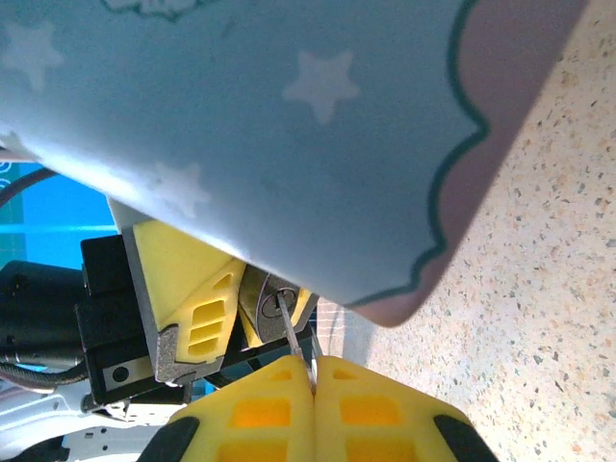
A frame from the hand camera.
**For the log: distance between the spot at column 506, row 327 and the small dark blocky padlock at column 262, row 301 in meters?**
0.109

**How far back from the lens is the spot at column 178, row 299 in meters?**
0.108

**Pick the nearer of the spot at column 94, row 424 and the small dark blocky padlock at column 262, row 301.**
small dark blocky padlock at column 262, row 301

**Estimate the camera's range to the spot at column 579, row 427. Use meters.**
0.122

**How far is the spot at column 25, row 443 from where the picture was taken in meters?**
0.336

